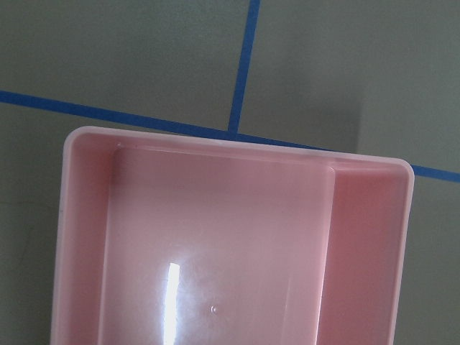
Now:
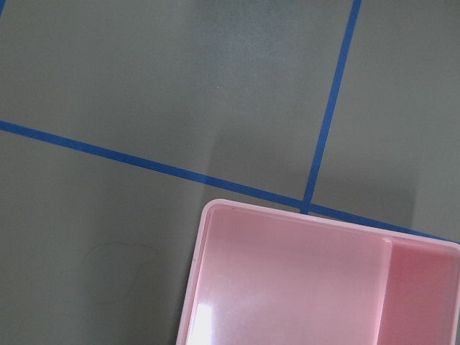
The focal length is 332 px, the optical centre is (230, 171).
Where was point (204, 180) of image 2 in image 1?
[100, 115]
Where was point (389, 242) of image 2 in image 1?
[332, 171]
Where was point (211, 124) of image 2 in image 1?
[101, 42]
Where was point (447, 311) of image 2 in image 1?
[393, 241]
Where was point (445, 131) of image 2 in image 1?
[393, 35]
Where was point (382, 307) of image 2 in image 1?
[326, 245]
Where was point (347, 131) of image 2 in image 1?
[276, 41]
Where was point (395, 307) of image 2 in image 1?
[340, 243]
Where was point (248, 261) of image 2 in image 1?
[166, 208]
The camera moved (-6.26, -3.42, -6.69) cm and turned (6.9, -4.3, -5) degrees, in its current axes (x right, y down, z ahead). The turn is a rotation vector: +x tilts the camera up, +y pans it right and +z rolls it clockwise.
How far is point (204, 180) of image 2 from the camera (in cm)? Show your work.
In image 1: (100, 115)
Lens distortion: small
Without the rotation = (100, 115) rotated by (-6.9, 4.3, 5) degrees = (133, 147)
Disparity in x = 133 − 204 = -71 px
Pixels from centre = 133 − 230 = -97 px
Depth = (focal length × move right − pixels from centre × move ahead) / disparity = (332 × (-6.26) − (-97) × (-6.69)) / (-71) = (-2078.32 − 648.93) / (-71) = -2727.25 / (-71) = 38.4 cm
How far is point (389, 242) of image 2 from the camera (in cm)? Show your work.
In image 1: (332, 171)
Lens distortion: small
Without the rotation = (332, 171) rotated by (-6.9, 4.3, 5) degrees = (359, 222)
Disparity in x = 359 − 389 = -30 px
Pixels from centre = 359 − 230 = 129 px
Depth = (focal length × move right − pixels from centre × move ahead) / disparity = (332 × (-6.26) − 129 × (-6.69)) / (-30) = (-2078.32 − (-863.01)) / (-30) = -1215.31 / (-30) = 40.5 cm
